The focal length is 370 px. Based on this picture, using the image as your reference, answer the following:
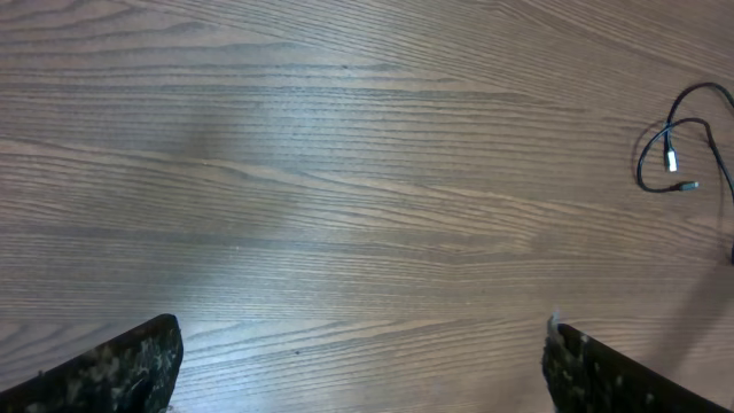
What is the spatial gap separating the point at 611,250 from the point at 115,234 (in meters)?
0.610

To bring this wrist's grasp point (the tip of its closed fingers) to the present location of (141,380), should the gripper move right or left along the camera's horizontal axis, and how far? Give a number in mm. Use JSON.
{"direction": "left", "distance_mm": 48}

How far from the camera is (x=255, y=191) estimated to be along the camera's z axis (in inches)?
14.39

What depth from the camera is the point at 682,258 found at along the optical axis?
0.580 meters

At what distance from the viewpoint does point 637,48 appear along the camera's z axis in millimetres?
477

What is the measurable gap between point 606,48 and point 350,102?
34.0 cm

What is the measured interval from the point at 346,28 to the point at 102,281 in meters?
0.332

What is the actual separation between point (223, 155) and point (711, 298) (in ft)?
2.592

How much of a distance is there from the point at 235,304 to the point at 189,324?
0.047 meters

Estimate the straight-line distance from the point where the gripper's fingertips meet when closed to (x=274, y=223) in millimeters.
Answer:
298

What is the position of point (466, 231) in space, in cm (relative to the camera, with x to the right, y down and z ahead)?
(11.7, 2.9, 44.8)

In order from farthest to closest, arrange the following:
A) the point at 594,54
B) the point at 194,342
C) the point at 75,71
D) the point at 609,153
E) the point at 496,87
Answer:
the point at 609,153 → the point at 594,54 → the point at 496,87 → the point at 194,342 → the point at 75,71

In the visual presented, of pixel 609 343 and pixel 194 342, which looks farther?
pixel 609 343

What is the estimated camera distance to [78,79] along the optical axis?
306 mm

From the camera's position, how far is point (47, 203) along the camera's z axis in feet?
1.036

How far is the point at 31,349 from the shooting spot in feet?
1.091

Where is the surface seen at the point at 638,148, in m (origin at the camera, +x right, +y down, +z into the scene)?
(0.372, -0.081, 0.508)

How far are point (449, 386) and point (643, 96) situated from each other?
0.465 meters

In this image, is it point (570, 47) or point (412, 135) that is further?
point (570, 47)

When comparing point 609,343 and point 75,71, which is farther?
point 609,343

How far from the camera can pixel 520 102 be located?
1.439ft

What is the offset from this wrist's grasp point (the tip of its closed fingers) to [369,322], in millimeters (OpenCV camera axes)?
(3, 100, 337)

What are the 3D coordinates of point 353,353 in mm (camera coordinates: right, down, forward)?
(-17, 171, 433)

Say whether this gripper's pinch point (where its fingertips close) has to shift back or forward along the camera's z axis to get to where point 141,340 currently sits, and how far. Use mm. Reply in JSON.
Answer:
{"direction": "back", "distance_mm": 17}

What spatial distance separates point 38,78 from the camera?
0.298m

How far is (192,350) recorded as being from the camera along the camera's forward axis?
1.233ft

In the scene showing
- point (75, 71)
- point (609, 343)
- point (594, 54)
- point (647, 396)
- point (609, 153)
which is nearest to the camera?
point (647, 396)
